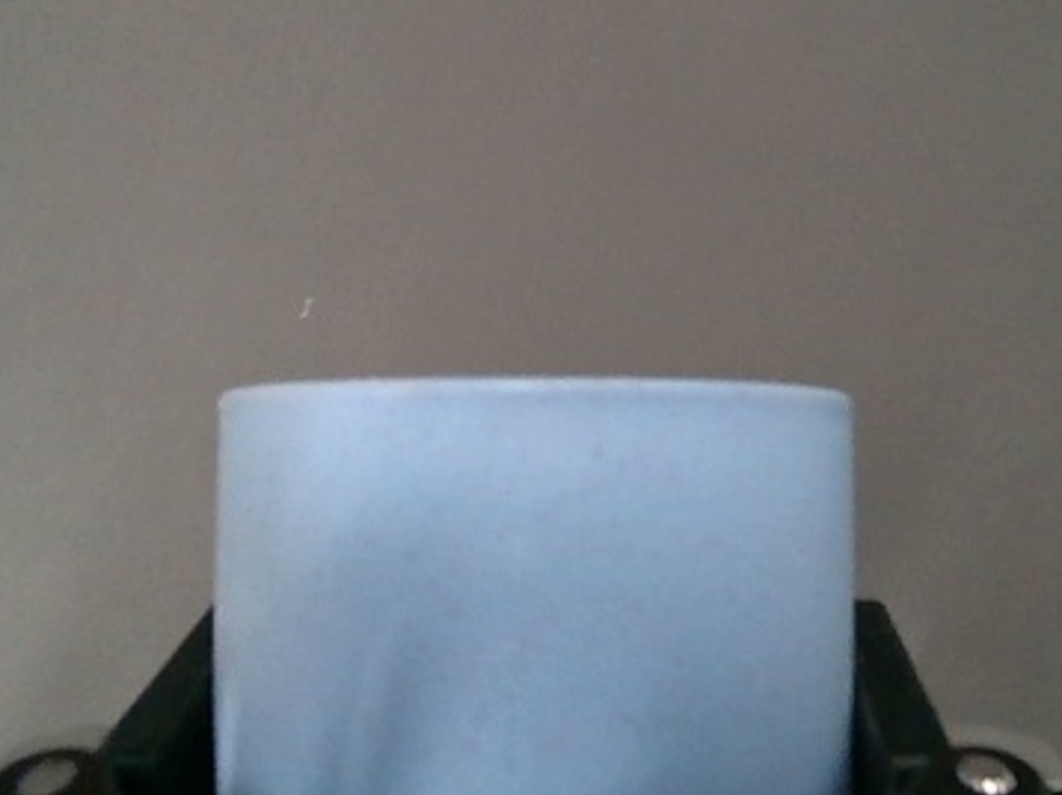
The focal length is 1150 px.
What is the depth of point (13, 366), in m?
0.517
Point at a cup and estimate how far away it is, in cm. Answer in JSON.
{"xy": [538, 612], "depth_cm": 9.8}
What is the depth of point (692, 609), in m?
0.101
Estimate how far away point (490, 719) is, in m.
0.097
